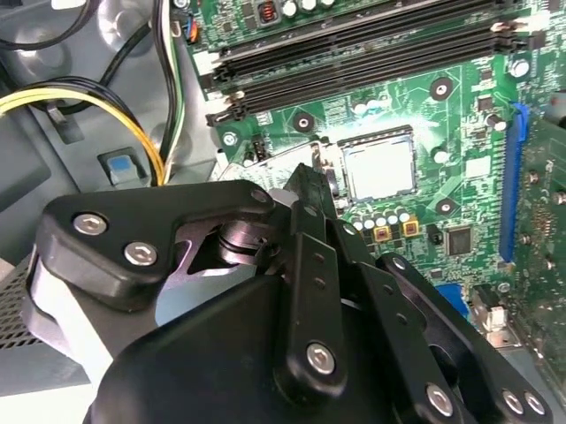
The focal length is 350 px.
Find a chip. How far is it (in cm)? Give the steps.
Position in the image: (458, 240)
Edges: (447, 241), (471, 241)
Size in the image = 471 - 447 = 24 px
Physical size ≈ 1.6 cm
Depth = focal length × physical size / size in the image = 350 × 1.6 / 24 = 23.3 cm
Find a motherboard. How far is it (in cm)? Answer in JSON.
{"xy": [416, 102], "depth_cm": 19.0}
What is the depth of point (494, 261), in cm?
24.4
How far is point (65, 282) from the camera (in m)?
0.07
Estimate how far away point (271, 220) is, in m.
0.12
